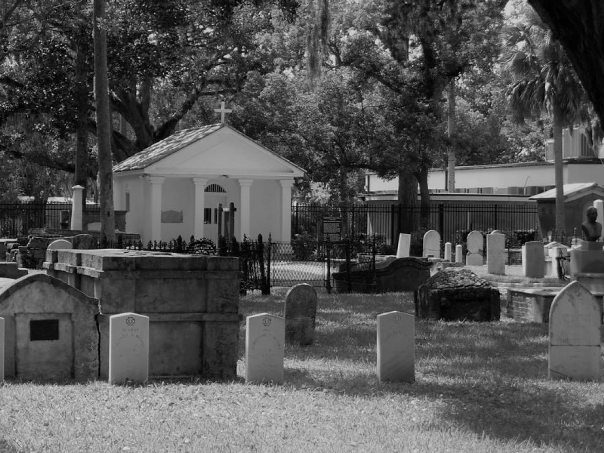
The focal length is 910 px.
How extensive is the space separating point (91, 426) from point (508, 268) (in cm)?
2501

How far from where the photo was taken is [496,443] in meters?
7.10

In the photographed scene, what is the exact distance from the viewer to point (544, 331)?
14.8 meters

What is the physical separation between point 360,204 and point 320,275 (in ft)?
58.8

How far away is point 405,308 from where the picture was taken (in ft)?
60.3

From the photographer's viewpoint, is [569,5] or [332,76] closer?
[569,5]

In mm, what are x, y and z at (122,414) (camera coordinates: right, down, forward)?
(-1503, 1575, 7657)

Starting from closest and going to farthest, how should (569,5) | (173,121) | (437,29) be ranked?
(569,5), (437,29), (173,121)

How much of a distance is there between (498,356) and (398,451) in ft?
18.9

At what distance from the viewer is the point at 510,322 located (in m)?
16.2

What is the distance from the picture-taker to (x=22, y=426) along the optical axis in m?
7.11

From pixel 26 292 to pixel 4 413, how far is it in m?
2.03

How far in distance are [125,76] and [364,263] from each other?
14.6m

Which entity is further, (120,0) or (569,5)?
(120,0)

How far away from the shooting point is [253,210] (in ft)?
118

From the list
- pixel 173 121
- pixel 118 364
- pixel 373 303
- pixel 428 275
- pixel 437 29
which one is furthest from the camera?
pixel 173 121

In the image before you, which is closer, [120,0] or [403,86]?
[120,0]

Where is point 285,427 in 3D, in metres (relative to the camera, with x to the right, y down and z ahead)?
(-0.13, 1.63, 7.39)

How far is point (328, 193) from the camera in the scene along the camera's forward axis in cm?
5334

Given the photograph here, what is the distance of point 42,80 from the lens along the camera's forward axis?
3581 centimetres

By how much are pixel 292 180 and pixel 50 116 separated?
10242 millimetres

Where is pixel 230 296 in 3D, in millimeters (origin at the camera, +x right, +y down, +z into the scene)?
(-788, 771, 9997)

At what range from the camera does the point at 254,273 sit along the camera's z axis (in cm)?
2234
